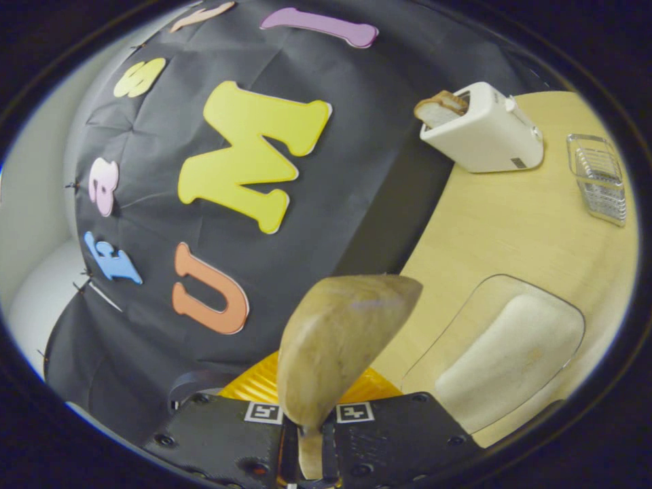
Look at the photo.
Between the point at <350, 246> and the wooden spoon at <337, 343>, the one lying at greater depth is the point at <350, 246>.
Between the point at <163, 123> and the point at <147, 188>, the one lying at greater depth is the point at <147, 188>.
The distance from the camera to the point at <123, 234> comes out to 51.9 cm.
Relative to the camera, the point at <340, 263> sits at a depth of 55.4 cm.
